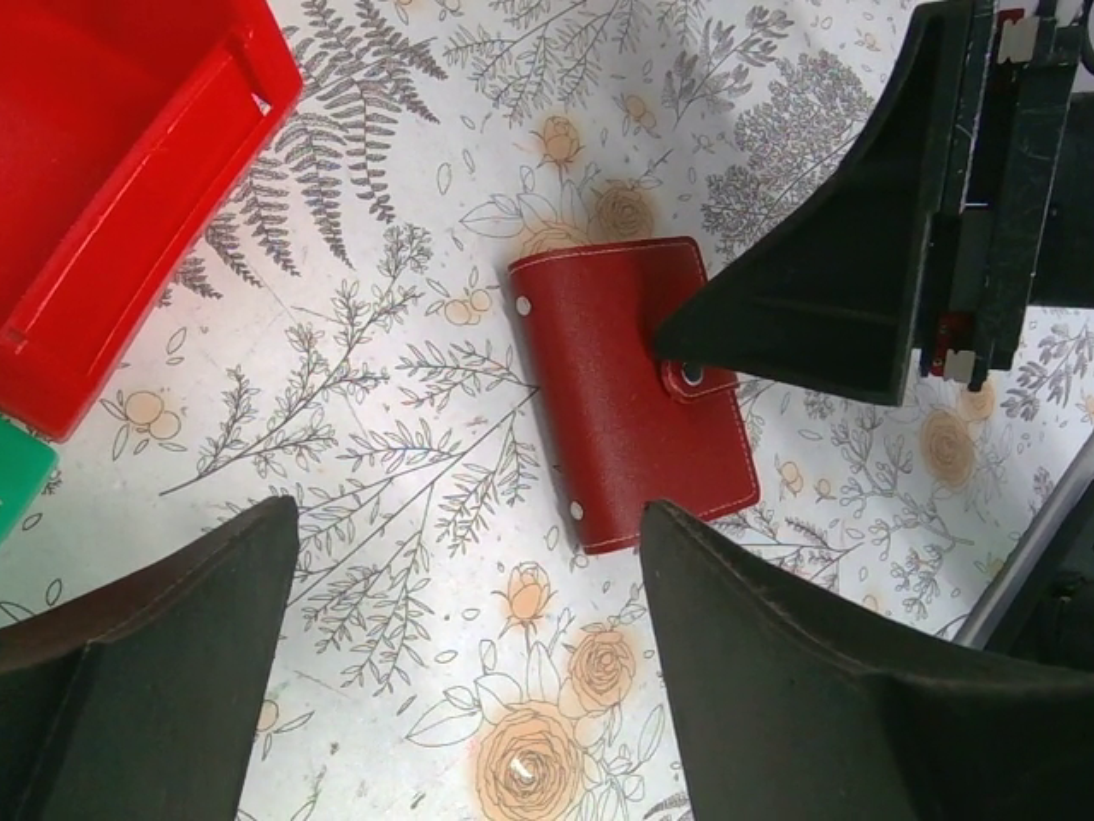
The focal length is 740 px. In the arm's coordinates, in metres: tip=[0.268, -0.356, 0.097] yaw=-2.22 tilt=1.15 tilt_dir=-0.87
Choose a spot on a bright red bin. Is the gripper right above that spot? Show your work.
Bright red bin: pixel (5, 144)
Spot straight below the gripper: (351, 537)
Offset right in the image: about -0.104 m
Offset up in the image: about 0.104 m
Image right, in the arm's axes = (cos(yaw), sin(yaw)) = (cos(-2.22), sin(-2.22)) = (-0.605, -0.797)
Image up, in the arm's axes = (-sin(yaw), cos(yaw)) = (0.797, -0.605)
Move = offset right * image right + offset up * image up = -0.104 * (-0.605, -0.797) + 0.104 * (0.797, -0.605) = (0.146, 0.020) m
Goal = tip + move = (0.268, -0.356) + (0.146, 0.020) = (0.414, -0.336) m
Distance to move = sqrt(0.146^2 + 0.020^2) = 0.147 m
Lined up (within 0.02 m)? 0.147 >= 0.02, so no
